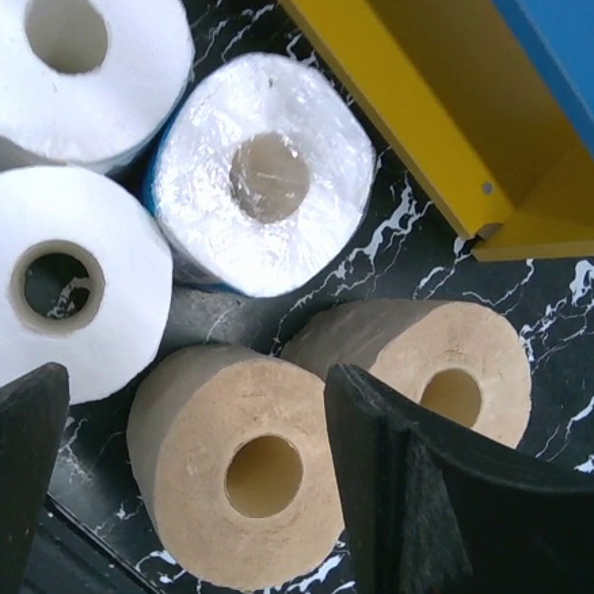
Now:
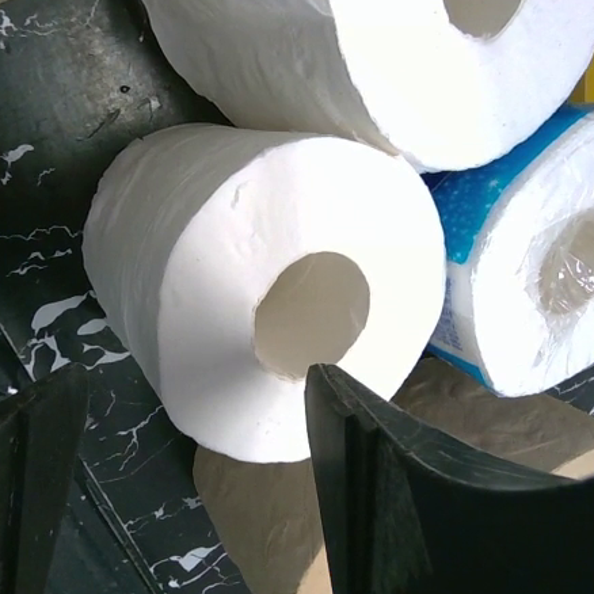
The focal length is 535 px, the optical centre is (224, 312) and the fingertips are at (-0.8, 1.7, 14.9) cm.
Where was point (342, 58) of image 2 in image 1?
out of view
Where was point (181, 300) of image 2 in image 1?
out of view
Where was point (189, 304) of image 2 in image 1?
out of view
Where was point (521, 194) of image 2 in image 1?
[171, 151]
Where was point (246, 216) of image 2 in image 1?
out of view
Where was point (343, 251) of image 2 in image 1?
[56, 236]
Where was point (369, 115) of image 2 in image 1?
[23, 148]
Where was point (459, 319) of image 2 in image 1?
[182, 254]
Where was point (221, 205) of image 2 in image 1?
out of view
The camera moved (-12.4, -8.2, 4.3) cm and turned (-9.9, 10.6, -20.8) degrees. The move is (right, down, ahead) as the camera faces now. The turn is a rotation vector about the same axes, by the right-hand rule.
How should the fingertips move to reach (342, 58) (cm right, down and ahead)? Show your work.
Same point in image 1: out of view, so can't triangulate
Estimated depth ≈ 13.6 cm
Right of the camera = (x - centre x) * depth / focal length = (342 - 224) * 13.6 / 535 = 3.0 cm
Down from the camera = (y - centre y) * depth / focal length = (58 - 312) * 13.6 / 535 = -6.5 cm
From the fingertips = (right, down, depth) - fingertips = (3.0, -6.5, 13.6) - (-0.8, 1.7, 14.9) = (3.8, -8.2, -1.3) cm
Would the fingertips close on that exact spot? no
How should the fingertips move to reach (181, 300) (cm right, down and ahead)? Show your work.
Same point in image 1: out of view, so can't triangulate
Estimated depth ≈ 14.3 cm
Right of the camera = (x - centre x) * depth / focal length = (181 - 224) * 14.3 / 535 = -1.1 cm
Down from the camera = (y - centre y) * depth / focal length = (300 - 312) * 14.3 / 535 = -0.3 cm
From the fingertips = (right, down, depth) - fingertips = (-1.1, -0.3, 14.3) - (-0.8, 1.7, 14.9) = (-0.3, -2.0, -0.6) cm
Would the fingertips close on that exact spot? maybe
